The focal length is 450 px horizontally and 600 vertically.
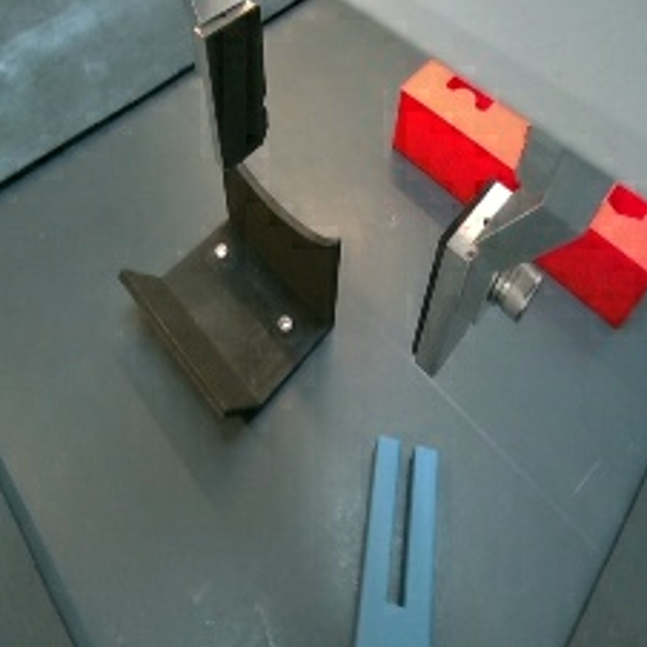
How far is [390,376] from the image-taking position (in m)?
0.332

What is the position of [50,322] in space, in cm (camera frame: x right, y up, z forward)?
(-21.3, 0.1, 33.8)

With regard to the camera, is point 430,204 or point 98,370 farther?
point 430,204

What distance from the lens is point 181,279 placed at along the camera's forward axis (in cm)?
35.3

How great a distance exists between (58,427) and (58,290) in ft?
0.310

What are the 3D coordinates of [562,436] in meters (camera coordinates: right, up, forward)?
(0.167, -0.059, 0.318)

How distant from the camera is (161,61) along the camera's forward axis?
18.19 inches

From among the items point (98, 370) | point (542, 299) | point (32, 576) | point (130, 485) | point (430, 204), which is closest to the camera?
point (32, 576)

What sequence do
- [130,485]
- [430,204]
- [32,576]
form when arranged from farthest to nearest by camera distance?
[430,204] → [130,485] → [32,576]

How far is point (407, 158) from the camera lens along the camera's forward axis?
436 millimetres

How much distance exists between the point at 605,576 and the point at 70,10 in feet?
1.819

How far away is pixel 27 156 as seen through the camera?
40.0cm

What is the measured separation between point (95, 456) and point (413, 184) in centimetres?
31.6

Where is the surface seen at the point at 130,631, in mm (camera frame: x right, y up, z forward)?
(-111, -133, 252)

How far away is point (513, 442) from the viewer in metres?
0.314

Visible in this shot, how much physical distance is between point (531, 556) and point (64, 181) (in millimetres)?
442

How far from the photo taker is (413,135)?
41.9 centimetres

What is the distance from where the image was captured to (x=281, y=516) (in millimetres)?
284

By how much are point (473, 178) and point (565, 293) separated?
104mm

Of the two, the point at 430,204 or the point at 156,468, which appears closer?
the point at 156,468

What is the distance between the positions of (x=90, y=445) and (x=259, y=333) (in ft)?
0.426

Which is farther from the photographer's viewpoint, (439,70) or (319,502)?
(439,70)

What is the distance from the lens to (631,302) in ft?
1.121
